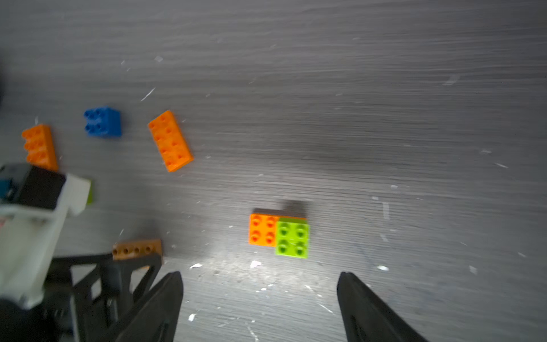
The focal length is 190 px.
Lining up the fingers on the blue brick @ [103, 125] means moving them 205 mm left and 30 mm up.
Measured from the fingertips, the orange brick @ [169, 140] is 199 mm away.
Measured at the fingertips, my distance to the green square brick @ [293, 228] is 96 mm.
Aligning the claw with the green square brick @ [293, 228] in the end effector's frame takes 26 mm right and 42 mm down.
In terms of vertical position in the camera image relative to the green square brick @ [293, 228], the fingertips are further down.
